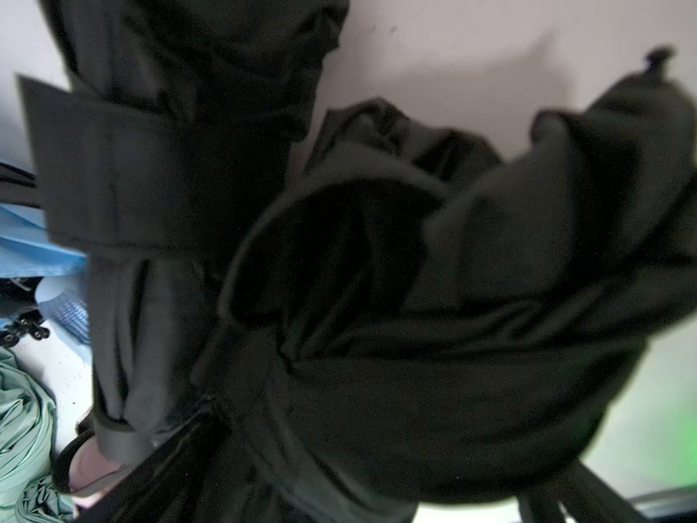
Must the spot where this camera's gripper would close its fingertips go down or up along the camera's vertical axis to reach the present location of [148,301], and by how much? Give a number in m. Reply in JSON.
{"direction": "up", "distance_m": 0.040}

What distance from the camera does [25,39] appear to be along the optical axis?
0.12 m

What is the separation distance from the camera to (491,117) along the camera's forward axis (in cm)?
7.9

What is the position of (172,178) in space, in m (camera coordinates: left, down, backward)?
(0.037, -0.016, -0.063)

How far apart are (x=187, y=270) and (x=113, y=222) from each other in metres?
0.02

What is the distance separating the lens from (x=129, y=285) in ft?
0.24

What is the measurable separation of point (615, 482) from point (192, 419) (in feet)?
0.52

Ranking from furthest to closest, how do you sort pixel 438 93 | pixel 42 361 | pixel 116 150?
1. pixel 42 361
2. pixel 438 93
3. pixel 116 150

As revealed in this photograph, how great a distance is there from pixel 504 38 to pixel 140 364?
0.13 meters

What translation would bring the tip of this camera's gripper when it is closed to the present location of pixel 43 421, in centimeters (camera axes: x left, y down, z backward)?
(24.1, 6.6, -14.2)

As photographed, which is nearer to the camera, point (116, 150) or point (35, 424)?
point (116, 150)

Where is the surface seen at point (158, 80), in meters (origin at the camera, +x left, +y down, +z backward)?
(0.034, -0.030, -0.053)

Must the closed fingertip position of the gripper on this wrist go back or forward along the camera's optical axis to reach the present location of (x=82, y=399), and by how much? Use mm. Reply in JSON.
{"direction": "forward", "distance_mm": 127}

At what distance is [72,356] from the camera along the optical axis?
8.05 inches

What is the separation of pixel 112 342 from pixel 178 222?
41mm

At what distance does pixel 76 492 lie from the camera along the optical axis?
14.7 centimetres

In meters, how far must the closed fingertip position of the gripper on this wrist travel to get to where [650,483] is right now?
0.12

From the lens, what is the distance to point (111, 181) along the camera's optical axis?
0.06 metres

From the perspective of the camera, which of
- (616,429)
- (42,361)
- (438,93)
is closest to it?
(438,93)

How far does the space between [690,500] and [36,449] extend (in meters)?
0.41

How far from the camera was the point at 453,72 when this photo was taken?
3.08 inches

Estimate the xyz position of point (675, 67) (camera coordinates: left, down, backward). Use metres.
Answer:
(-0.076, -0.042, -0.065)

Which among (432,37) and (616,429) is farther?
(616,429)

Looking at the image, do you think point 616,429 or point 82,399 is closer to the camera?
point 616,429

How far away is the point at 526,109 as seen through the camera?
0.08m

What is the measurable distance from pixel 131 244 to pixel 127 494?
51 millimetres

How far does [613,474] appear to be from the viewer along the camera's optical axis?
0.11 m
